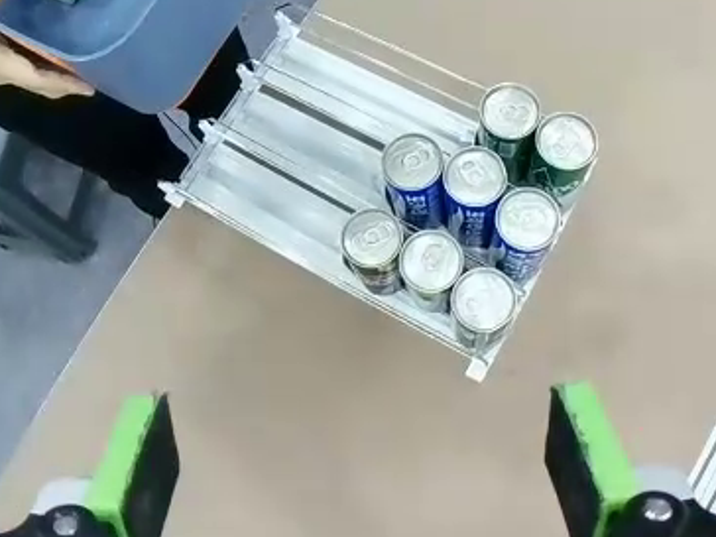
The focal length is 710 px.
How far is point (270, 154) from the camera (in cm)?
74.6
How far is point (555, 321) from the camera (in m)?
0.654
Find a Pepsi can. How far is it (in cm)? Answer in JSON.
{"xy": [475, 179], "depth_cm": 56.3}
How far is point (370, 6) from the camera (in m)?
0.796
